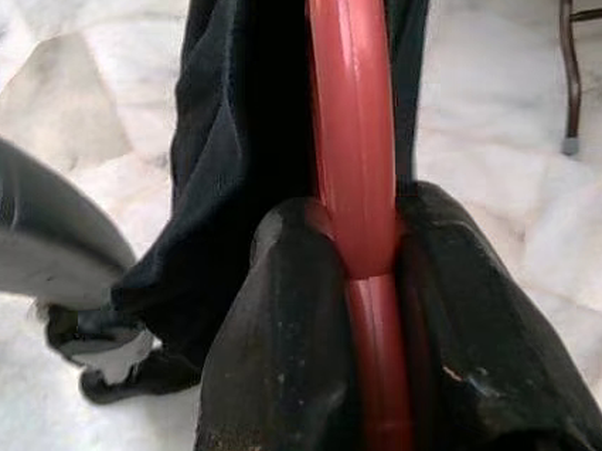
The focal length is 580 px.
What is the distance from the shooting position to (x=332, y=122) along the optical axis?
0.075 m

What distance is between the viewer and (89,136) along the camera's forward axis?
1.058 metres

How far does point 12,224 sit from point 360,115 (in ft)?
1.097

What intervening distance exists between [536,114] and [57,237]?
2.967ft

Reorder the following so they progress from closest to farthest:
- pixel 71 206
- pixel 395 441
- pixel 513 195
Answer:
pixel 395 441 → pixel 71 206 → pixel 513 195

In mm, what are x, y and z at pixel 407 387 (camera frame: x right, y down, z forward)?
(13, 19, 68)

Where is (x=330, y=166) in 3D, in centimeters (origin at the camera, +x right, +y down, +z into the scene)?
(0.4, -0.8, 7.6)

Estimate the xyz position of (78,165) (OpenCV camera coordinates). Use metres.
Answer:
(-0.392, -0.105, 1.026)

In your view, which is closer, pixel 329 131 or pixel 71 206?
pixel 329 131

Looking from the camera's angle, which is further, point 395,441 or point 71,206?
point 71,206

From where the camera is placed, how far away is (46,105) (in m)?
1.102

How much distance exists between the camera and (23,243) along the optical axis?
1.197 ft

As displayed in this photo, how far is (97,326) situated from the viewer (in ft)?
1.650

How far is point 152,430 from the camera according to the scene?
786 millimetres

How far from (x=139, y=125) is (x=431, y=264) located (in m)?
1.060

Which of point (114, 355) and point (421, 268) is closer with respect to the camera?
point (421, 268)

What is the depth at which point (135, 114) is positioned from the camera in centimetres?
108.0

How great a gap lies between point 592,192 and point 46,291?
2.863 feet

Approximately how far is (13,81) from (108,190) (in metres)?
0.348

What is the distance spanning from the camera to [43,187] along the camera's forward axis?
37.8cm

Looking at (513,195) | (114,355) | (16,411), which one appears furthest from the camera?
(513,195)

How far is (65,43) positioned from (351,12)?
126.0 cm

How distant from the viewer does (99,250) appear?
1.409ft
